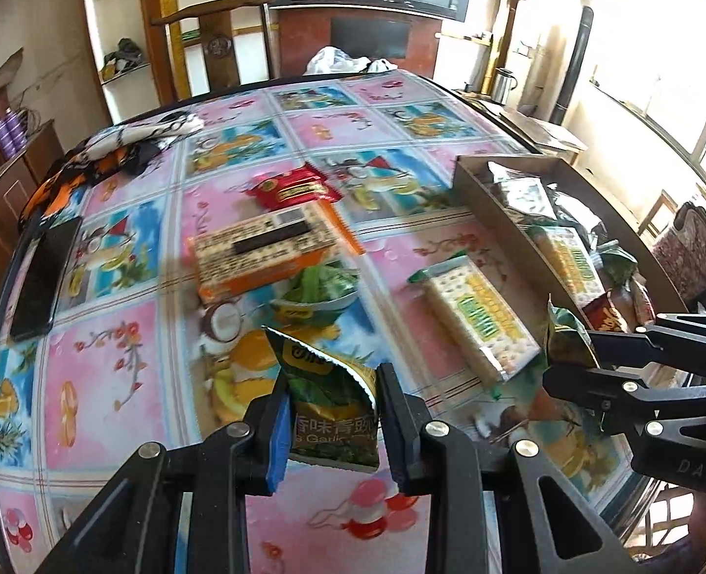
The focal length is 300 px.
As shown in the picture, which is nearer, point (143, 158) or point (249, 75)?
point (143, 158)

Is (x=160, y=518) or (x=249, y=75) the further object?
(x=249, y=75)

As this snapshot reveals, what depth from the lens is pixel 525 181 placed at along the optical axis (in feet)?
0.922

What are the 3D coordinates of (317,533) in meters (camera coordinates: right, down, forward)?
(-0.017, 0.132, 0.121)

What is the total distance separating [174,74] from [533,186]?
1105mm

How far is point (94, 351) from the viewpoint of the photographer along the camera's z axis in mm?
165

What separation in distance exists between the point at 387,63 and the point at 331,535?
1.607 m

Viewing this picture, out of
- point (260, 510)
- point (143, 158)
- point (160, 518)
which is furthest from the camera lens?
point (143, 158)

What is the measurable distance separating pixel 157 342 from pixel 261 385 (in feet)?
0.279

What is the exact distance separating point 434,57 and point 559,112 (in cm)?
135.1

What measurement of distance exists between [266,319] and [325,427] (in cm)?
11.8

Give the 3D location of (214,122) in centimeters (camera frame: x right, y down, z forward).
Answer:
(-21.5, -26.3, 38.9)

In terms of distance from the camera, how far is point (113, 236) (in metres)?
0.236

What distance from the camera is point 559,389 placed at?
0.112 meters

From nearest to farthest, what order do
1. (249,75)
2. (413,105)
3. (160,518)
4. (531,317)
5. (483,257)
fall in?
(160,518) < (531,317) < (483,257) < (413,105) < (249,75)

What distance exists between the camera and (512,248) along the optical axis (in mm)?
241

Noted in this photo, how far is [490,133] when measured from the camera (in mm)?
407

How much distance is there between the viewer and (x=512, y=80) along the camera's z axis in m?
1.622

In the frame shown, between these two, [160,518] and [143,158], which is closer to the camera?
[160,518]

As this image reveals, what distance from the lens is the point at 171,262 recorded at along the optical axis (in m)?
0.219

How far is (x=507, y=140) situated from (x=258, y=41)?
99.3 cm

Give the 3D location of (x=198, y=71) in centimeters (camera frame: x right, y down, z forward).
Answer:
(-73.3, -105.6, 104.1)

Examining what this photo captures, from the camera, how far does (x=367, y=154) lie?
1.093 feet
